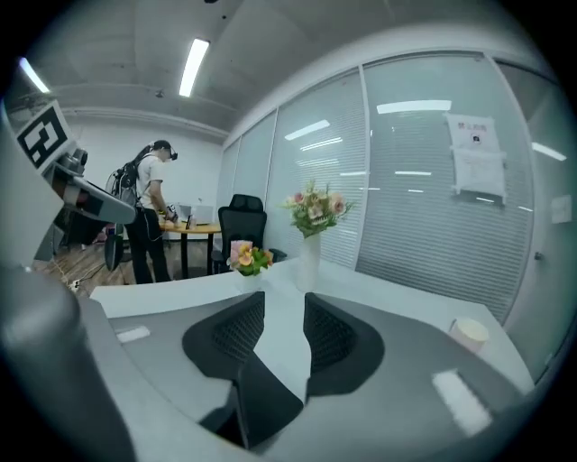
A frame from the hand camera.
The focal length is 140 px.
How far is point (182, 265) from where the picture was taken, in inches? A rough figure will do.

54 in, roughly.

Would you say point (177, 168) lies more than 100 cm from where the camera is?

Yep

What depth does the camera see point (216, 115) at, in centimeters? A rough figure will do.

It's about 247 cm away.

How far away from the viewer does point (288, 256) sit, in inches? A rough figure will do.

Approximately 49 in.

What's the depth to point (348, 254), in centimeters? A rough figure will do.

I'd say 84 cm.

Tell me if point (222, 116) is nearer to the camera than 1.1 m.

Nope

